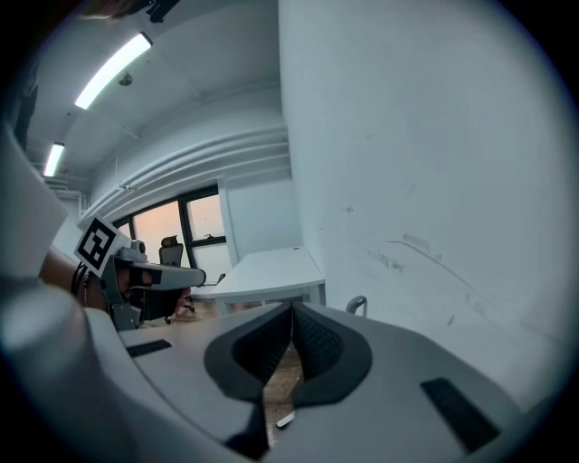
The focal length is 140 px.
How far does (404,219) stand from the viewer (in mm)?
135

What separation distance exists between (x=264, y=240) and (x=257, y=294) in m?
1.286

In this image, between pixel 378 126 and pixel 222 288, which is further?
pixel 222 288

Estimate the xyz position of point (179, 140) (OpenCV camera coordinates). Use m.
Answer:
(-1.753, -1.469, 1.553)

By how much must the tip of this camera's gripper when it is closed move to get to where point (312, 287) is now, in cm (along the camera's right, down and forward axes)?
(11.5, 21.3, 54.2)

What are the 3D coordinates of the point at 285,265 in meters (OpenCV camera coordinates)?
(-0.036, 0.220, 0.927)

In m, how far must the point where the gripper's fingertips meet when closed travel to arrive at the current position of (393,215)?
0.168

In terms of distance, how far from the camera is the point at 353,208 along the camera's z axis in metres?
0.267

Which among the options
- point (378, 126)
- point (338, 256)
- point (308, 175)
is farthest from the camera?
point (308, 175)

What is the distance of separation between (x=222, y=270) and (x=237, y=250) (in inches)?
25.63

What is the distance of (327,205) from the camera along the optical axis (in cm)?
44.5

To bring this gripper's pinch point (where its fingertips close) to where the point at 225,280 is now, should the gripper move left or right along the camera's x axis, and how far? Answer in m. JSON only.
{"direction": "left", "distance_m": 0.400}

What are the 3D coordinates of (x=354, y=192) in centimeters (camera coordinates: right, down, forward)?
(12.6, -8.2, 25.2)

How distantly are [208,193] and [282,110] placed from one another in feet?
5.483

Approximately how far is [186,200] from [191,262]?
3.644 feet

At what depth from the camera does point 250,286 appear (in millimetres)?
678

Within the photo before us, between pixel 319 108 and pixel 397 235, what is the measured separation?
0.407 metres

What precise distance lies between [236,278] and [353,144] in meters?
0.865

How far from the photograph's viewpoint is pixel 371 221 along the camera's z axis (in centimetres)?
20.9

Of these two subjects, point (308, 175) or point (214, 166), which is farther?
point (214, 166)

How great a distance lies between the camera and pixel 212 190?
78.87 inches

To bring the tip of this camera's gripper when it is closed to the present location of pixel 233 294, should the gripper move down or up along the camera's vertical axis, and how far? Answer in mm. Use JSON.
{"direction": "down", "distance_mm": 259}

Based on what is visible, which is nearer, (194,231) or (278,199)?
(278,199)

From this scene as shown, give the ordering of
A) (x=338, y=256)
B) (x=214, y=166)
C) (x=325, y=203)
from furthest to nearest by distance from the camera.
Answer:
(x=214, y=166), (x=325, y=203), (x=338, y=256)

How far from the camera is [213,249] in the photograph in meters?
2.150

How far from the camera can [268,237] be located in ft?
6.206

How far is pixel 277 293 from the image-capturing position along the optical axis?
64.7cm
